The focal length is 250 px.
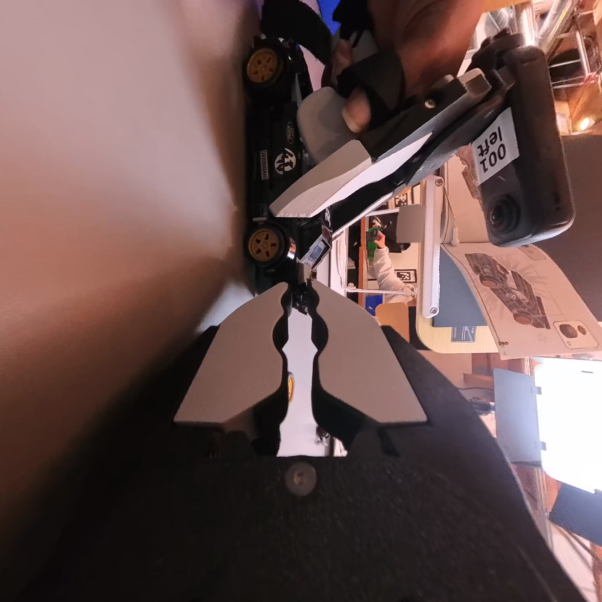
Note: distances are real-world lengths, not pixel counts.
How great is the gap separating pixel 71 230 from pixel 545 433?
0.722 metres

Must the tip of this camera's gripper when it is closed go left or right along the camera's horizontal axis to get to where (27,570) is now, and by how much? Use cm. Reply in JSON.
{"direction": "left", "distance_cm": 5.9}

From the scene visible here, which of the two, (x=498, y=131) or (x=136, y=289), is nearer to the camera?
(x=136, y=289)

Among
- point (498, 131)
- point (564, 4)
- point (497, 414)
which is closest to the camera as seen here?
point (498, 131)

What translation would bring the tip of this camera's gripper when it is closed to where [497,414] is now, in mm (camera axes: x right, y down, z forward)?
(391, 234, 358)

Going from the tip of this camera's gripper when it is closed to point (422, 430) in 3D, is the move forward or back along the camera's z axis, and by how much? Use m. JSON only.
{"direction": "back", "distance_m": 0.083}

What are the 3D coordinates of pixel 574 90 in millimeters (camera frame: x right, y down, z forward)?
(3574, -2746, 3300)

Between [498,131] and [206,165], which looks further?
[498,131]

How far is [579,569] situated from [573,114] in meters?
5.689

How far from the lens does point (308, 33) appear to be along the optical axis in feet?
0.522

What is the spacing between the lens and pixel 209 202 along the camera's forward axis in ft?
0.374

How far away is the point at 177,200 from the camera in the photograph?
9.6 cm

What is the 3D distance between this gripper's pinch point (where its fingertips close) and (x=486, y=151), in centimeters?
15.8

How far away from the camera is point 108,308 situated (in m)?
0.072

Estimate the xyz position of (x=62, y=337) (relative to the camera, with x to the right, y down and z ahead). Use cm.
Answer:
(-5.7, 0.9, 6.1)

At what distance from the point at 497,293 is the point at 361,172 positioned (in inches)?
11.42

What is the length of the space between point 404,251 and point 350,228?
4.587 ft

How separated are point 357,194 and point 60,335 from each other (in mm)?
194

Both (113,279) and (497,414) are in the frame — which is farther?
(497,414)

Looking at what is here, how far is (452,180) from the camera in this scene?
36.5 centimetres

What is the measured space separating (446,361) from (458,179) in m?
4.384

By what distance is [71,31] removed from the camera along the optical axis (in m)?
0.062

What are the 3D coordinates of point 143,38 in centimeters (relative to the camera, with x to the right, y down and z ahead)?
(-5.1, -8.5, 8.2)

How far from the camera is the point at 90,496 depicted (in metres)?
0.050

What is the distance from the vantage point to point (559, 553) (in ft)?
10.066

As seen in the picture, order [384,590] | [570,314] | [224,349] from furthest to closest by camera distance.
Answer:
1. [570,314]
2. [224,349]
3. [384,590]

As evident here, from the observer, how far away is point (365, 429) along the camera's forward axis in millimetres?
63
